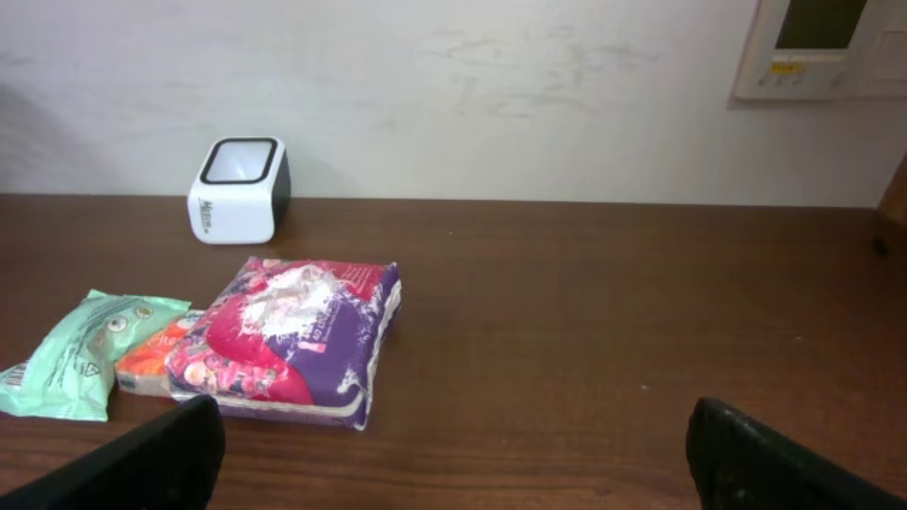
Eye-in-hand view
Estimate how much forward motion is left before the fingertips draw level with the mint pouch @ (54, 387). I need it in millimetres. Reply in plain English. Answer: Along the tool axis, the mint pouch @ (54, 387) sits beyond the tool tip by 146 millimetres.
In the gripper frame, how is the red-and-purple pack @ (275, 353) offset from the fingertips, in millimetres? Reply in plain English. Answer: Measured from the fingertips in the gripper's own frame, the red-and-purple pack @ (275, 353) lies 105 millimetres to the left, 97 millimetres down and 152 millimetres forward.
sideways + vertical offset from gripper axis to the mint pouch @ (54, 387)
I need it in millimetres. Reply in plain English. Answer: In the end effector's frame, pointing the fingers straight at the mint pouch @ (54, 387) calls for a shift of 243 millimetres to the left and 120 millimetres down.
